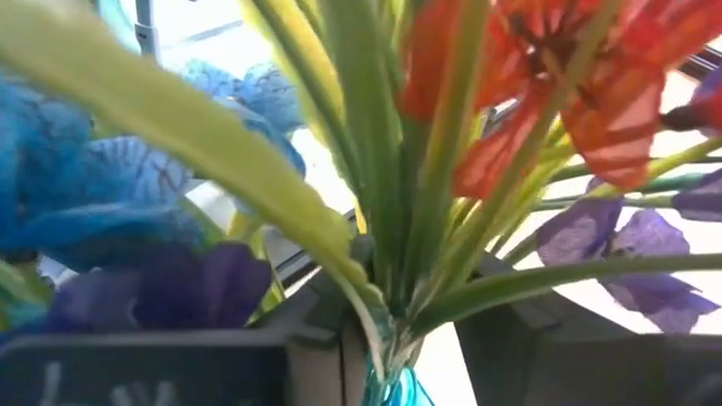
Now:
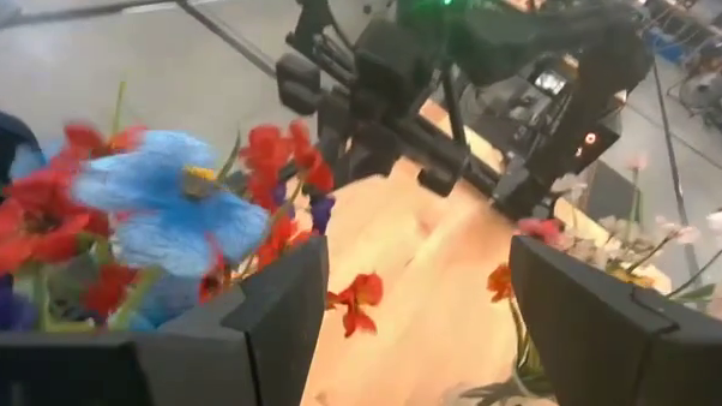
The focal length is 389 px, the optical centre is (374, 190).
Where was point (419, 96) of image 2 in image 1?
out of view
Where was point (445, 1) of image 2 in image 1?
out of view
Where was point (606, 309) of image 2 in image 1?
on the gripper
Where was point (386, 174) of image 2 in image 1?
out of view
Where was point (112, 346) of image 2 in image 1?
on the gripper
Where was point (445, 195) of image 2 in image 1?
out of view
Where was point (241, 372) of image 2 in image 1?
on the gripper
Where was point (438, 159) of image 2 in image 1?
out of view
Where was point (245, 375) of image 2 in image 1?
on the gripper
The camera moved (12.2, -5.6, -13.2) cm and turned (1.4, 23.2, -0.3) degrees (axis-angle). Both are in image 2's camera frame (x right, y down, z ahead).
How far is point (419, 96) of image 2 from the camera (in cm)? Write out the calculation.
In image 1: out of view, so can't triangulate
Depth by eye ≈ 30.7 cm
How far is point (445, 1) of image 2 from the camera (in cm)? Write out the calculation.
In image 1: out of view, so can't triangulate
Depth by eye ≈ 30.2 cm
